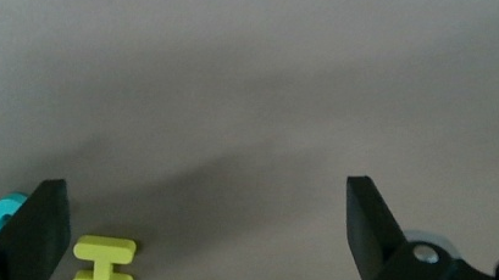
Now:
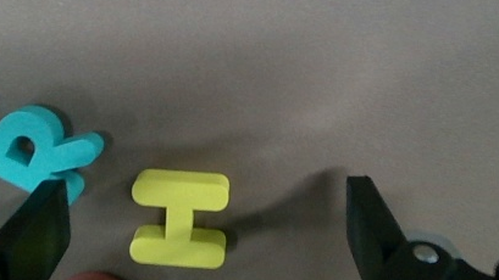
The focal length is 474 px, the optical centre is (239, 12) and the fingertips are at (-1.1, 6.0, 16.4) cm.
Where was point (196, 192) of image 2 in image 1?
[112, 252]
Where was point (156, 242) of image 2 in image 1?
out of view
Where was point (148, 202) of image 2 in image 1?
[83, 257]
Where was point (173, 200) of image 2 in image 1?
[99, 256]
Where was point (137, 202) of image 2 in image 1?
[77, 257]
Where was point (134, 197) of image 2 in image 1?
[75, 254]
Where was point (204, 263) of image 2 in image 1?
out of view
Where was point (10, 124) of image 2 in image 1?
out of view
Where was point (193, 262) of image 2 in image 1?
out of view
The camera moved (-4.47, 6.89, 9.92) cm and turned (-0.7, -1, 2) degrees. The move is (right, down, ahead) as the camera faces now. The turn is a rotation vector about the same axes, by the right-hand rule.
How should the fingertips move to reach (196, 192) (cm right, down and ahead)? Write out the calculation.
In image 1: (112, 252)
Lens distortion: small
With the camera's turn undone = (112, 252) rotated by (0.7, 1, -2) degrees = (130, 248)
Disparity in x = 130 - 196 = -66 px
Pixels from centre = 130 - 239 = -109 px
Depth = (focal length * move right - pixels from centre * move ahead) / disparity = (474 * (-4.47) - (-109) * 9.92) / (-66) = (-2118.78 - (-1081.28)) / (-66) = -1037.5 / (-66) = 15.7 cm
Right of the camera = (x - centre x) * depth / focal length = (196 - 239) * 15.7 / 474 = -1.4 cm
Down from the camera = (y - centre y) * depth / focal length = (192 - 12) * 15.7 / 474 = 6.0 cm
From the fingertips = (right, down, depth) - fingertips = (-1.4, 6.0, 15.7) - (-1.1, 6.0, 16.4) = (-0.3, 0.0, -0.7) cm
Between the fingers? yes
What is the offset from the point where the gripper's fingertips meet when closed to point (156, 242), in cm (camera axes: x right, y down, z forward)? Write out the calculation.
In image 1: out of view, so can't triangulate
Depth by eye ~ 15.6 cm
Right of the camera = (x - centre x) * depth / focal length = (156 - 239) * 15.6 / 474 = -2.7 cm
Down from the camera = (y - centre y) * depth / focal length = (242 - 12) * 15.6 / 474 = 7.6 cm
From the fingertips = (right, down, depth) - fingertips = (-2.7, 7.6, 15.6) - (-1.1, 6.0, 16.4) = (-1.6, 1.6, -0.8) cm
Between the fingers? maybe
